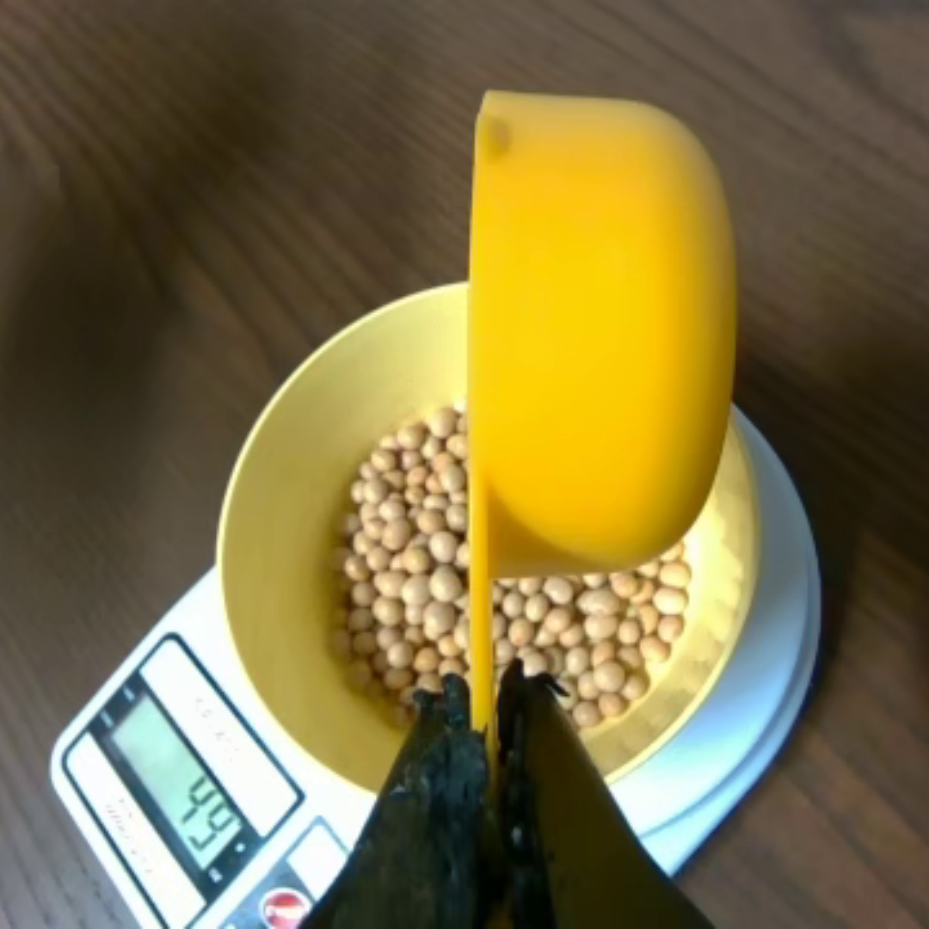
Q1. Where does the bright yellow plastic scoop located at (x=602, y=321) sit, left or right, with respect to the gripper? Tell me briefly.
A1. Right for the bright yellow plastic scoop.

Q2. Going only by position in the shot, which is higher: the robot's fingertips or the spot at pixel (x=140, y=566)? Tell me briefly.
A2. The spot at pixel (x=140, y=566) is higher in the shot.

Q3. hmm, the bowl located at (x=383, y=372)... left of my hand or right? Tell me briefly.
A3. Easy: left.

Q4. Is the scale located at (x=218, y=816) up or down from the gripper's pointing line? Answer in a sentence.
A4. Go down.

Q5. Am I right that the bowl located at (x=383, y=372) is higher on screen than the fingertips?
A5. Yes.

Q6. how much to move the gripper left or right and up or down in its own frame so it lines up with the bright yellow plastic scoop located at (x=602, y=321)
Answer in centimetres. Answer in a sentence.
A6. You'd move 1.5 cm right and 4.7 cm up.

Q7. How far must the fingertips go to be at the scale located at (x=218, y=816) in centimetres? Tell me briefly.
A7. 17.0 cm, roughly.

